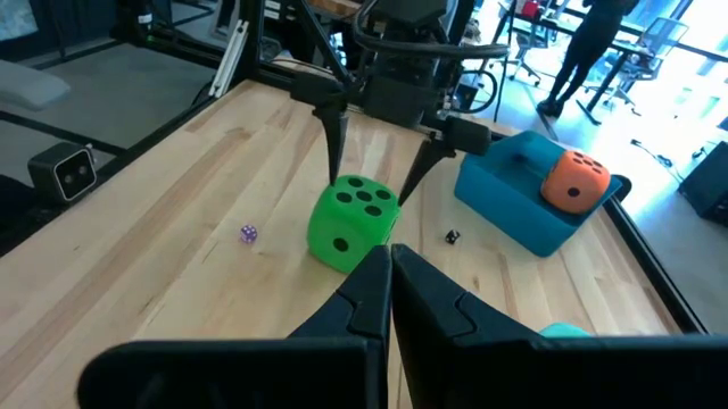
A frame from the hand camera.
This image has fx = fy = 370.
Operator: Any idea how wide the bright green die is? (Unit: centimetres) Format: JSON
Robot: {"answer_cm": 8}
